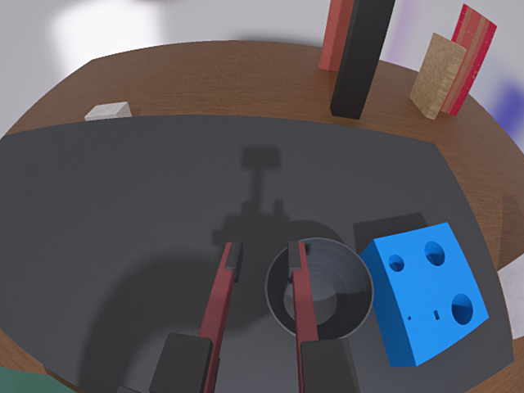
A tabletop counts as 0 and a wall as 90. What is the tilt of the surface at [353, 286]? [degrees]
66
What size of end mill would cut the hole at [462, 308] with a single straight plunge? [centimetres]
4.0
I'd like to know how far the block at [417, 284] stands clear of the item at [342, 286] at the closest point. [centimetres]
2.2
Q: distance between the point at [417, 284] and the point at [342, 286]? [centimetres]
8.5
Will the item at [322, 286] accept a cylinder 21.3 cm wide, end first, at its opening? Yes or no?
no
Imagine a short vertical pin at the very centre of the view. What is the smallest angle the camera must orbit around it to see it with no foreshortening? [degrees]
52
